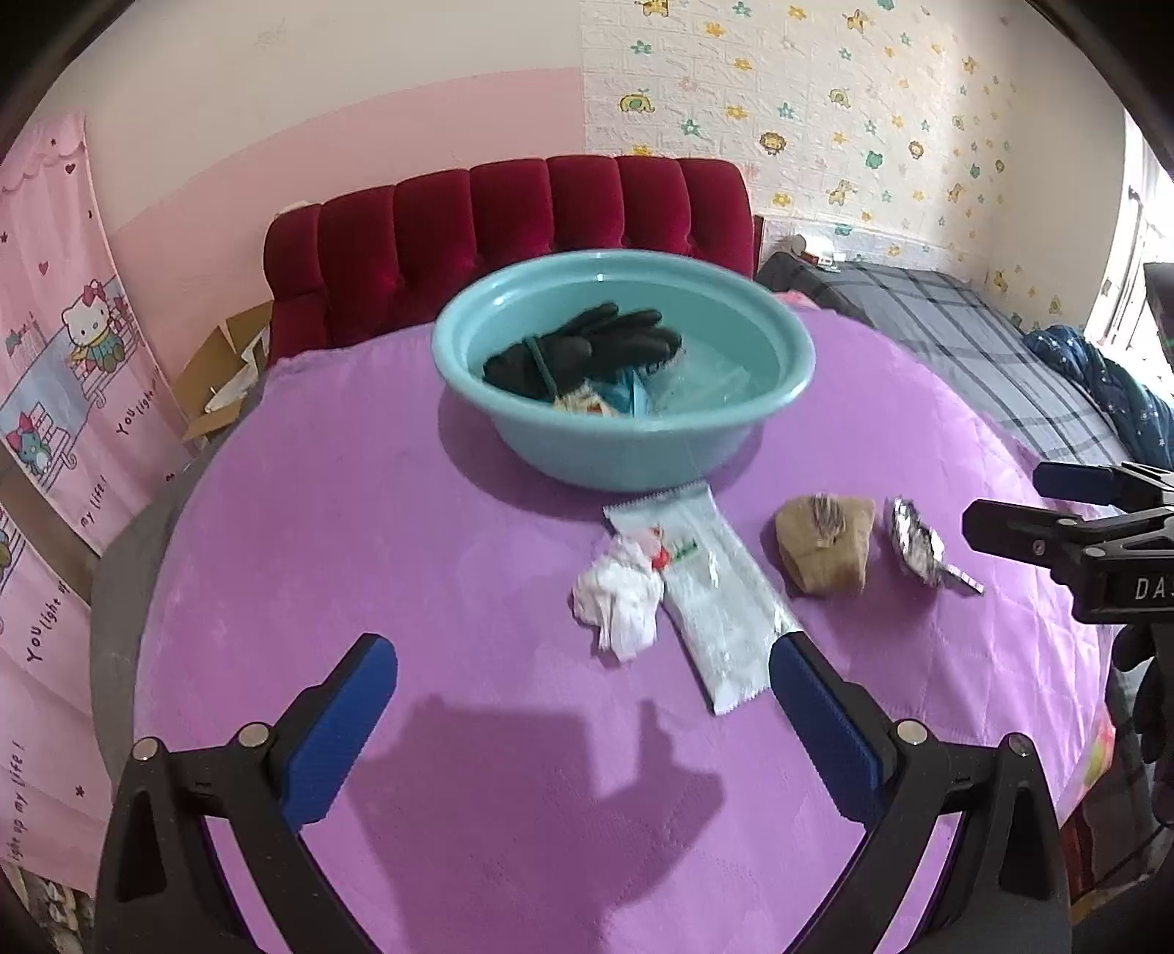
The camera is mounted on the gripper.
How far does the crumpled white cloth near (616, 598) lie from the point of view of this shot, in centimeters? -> It's about 19.5 cm away.
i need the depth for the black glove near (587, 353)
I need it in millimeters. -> Around 273 mm.
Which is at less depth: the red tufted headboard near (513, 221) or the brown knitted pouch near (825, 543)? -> The brown knitted pouch.
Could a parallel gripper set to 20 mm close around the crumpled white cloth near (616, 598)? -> no
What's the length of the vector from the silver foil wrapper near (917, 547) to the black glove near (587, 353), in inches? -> ~9.4 in
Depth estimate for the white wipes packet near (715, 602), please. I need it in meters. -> 0.214 m from the camera.
